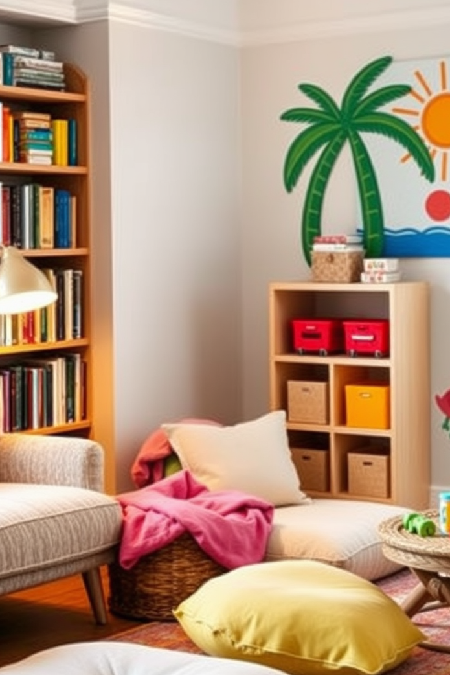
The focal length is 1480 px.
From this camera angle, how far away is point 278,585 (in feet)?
14.0

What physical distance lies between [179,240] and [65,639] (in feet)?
7.35

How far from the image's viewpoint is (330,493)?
6.27 metres

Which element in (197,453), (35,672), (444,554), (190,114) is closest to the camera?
(35,672)

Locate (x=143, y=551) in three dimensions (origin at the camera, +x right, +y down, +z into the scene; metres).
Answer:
(-0.27, 0.70, 4.81)

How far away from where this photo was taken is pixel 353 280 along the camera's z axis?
6.32 m

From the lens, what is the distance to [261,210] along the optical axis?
22.2 ft

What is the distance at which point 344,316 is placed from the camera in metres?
6.61

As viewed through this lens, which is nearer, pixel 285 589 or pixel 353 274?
pixel 285 589

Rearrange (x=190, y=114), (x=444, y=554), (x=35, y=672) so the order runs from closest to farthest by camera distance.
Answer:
(x=35, y=672)
(x=444, y=554)
(x=190, y=114)

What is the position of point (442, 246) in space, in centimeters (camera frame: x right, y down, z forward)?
(92, -38, 626)

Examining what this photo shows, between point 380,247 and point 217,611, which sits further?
point 380,247

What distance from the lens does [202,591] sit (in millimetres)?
4390

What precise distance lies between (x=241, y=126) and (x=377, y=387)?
4.83 ft

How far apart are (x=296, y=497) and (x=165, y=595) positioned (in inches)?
36.1

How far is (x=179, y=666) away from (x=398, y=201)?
10.7ft

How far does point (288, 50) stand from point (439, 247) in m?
1.15

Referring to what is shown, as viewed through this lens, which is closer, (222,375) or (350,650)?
(350,650)

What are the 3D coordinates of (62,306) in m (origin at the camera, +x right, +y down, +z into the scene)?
(-0.66, -0.13, 6.00)

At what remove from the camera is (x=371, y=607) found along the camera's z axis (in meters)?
4.17

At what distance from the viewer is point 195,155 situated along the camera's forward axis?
651 centimetres

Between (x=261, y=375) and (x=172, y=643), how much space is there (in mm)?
2400

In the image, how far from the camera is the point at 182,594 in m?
4.88
